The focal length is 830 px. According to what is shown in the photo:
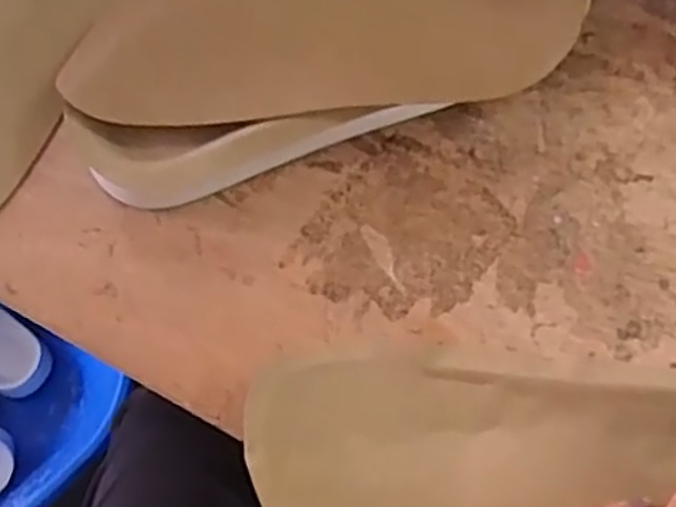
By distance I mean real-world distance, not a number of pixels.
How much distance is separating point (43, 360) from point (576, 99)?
2.078 ft

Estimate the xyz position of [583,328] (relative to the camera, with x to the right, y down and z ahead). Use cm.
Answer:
(10.7, 3.4, 38.1)

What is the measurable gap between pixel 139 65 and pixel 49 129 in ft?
0.19

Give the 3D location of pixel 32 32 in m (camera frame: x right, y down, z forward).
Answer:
(-0.154, -0.111, 0.404)

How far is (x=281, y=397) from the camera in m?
0.33

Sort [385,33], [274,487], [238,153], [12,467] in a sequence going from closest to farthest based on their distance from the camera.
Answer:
[274,487] < [238,153] < [385,33] < [12,467]

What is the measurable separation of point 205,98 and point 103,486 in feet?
0.99

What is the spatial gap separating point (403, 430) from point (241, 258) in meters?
0.11

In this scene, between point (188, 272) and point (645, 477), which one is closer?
point (645, 477)

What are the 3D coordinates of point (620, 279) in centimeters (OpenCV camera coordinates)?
(12.6, 1.3, 39.1)

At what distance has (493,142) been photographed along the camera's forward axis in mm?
412

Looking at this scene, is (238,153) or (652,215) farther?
(652,215)

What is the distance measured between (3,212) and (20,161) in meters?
0.03

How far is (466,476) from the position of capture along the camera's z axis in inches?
12.90

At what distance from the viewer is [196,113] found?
373 millimetres

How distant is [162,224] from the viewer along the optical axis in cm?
38.4

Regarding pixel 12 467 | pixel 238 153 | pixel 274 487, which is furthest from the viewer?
pixel 12 467

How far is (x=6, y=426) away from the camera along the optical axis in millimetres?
845

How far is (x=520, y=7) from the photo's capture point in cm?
40.6

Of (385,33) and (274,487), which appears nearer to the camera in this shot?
(274,487)

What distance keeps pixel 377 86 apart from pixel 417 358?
0.13m

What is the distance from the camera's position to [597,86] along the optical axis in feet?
1.41

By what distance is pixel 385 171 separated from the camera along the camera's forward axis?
0.40m
